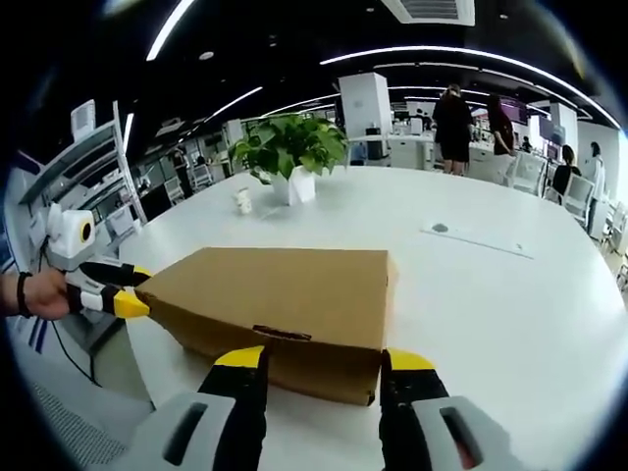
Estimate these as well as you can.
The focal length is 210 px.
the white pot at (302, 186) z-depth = 0.649 metres
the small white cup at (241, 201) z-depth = 0.662 metres
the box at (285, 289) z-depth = 0.164 metres
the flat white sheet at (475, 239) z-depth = 0.367 metres
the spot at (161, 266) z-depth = 0.490 metres
